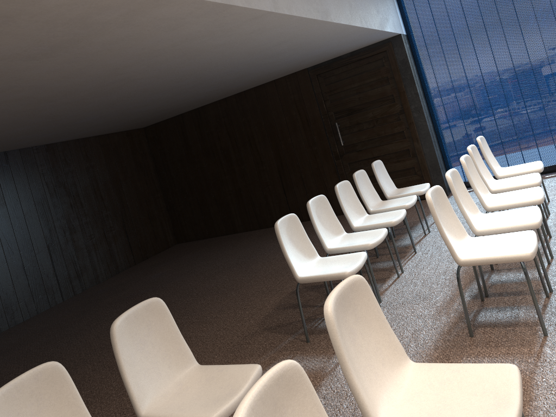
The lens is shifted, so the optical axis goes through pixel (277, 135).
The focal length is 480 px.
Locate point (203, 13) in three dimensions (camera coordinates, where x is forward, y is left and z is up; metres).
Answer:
(3.22, 0.50, 0.82)

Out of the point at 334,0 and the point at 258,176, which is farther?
the point at 258,176

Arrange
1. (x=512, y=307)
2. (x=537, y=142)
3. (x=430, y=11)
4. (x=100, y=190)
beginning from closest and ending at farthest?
(x=512, y=307) < (x=537, y=142) < (x=430, y=11) < (x=100, y=190)

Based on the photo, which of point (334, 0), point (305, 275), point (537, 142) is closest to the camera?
point (305, 275)

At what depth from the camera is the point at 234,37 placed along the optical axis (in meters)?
4.17

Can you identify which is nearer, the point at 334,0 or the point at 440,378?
the point at 440,378

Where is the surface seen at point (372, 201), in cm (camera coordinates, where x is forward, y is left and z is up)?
(537, -107, -75)

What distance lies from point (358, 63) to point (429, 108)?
4.16 feet

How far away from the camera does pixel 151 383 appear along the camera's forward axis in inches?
91.4

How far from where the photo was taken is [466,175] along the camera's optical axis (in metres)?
4.03

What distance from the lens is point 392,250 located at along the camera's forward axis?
512 centimetres

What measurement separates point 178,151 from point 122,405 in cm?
618

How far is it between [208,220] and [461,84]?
17.0ft

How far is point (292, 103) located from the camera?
7.92m

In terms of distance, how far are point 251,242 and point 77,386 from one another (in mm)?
3937

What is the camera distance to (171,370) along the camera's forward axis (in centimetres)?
244

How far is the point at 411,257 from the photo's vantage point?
4731 mm

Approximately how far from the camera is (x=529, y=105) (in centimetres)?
643

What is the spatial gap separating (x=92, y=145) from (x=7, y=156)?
154cm

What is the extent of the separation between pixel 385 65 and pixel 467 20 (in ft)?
4.18

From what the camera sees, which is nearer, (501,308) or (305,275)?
(501,308)

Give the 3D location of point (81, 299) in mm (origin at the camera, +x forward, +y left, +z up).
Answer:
(7109, 2940, -2465)

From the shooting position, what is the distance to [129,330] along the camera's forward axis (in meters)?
2.34
